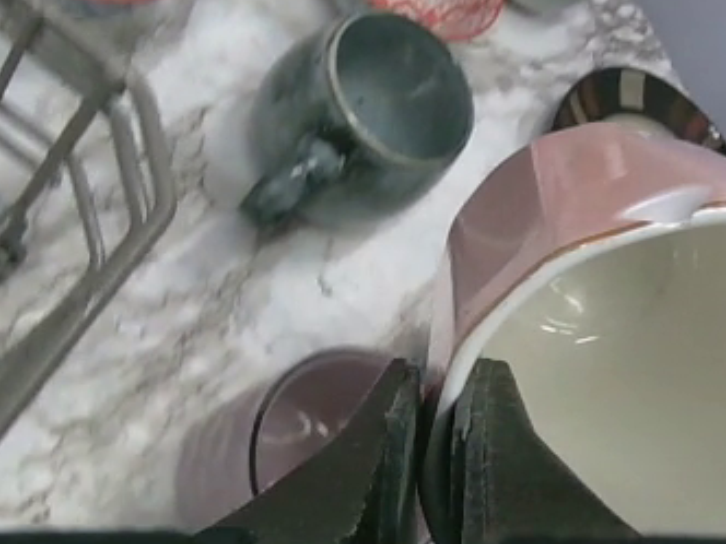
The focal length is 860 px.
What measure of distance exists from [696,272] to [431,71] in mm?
274

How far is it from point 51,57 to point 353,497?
0.662 feet

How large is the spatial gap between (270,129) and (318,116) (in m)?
0.034

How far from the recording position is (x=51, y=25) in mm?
240

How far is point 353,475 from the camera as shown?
9.4cm

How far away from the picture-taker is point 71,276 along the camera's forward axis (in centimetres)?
38.4

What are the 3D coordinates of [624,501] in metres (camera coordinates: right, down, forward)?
(0.052, 0.045, 0.164)

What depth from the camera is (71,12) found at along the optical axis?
40.2cm

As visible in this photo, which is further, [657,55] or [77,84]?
[657,55]

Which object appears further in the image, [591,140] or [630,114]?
[630,114]

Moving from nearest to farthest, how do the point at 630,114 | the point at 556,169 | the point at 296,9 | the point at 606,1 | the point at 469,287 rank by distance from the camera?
the point at 469,287
the point at 556,169
the point at 296,9
the point at 630,114
the point at 606,1

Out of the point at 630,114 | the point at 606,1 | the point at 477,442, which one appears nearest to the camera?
the point at 477,442

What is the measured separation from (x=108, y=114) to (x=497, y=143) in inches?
12.78

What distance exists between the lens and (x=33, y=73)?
40.1cm

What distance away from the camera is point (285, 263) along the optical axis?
438mm

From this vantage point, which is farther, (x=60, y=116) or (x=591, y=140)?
(x=60, y=116)

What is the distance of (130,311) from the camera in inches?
15.40

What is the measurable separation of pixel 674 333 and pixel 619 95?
457 millimetres

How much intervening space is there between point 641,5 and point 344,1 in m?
0.362

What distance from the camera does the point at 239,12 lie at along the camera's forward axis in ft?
1.532

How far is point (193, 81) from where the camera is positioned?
441 mm

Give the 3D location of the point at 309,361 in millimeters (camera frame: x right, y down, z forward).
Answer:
(-19, 34, 331)

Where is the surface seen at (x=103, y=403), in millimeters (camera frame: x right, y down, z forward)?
(-106, 55, 375)
